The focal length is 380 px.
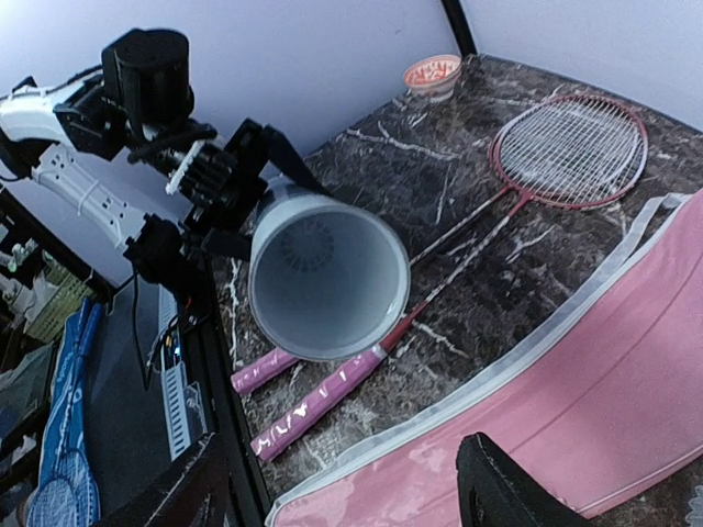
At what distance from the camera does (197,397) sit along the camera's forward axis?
1.481 feet

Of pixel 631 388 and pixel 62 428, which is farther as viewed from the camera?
pixel 62 428

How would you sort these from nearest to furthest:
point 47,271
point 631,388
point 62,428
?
point 631,388, point 62,428, point 47,271

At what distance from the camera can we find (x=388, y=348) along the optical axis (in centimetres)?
36.7

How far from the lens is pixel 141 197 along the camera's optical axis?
26.39 inches

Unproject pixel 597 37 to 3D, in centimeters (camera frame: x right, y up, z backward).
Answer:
(41.4, 36.7, -43.5)

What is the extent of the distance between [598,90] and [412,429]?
0.587 metres

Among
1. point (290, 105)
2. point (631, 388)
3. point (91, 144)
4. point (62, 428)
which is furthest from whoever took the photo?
point (290, 105)

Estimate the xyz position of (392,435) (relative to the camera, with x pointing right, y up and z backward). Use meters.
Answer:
(0.046, -0.154, -0.314)

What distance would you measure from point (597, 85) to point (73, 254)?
43.18 inches

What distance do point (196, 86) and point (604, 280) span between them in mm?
706

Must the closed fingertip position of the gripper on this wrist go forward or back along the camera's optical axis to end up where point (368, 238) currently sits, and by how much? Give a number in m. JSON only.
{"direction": "forward", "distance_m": 0.072}

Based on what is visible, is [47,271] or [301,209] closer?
[301,209]

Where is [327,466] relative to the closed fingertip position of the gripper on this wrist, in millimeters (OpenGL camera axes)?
(-13, -141, -233)

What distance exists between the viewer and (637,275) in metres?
0.272

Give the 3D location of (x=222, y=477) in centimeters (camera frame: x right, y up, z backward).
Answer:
(-3.1, -5.6, -8.5)

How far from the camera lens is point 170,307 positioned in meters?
0.612

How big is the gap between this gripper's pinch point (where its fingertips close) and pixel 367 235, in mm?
97

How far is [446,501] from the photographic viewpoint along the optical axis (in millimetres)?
255

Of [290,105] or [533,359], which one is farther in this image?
[290,105]

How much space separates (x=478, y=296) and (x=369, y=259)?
0.237 m

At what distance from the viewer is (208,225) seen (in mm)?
289

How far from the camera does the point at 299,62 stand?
0.669 m

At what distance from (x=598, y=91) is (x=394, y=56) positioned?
0.437 metres

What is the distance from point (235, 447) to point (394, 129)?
0.568 metres

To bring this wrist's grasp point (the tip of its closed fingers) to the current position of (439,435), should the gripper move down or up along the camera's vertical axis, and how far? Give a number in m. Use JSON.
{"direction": "down", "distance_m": 0.093}

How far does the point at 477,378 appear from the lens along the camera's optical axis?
0.314m
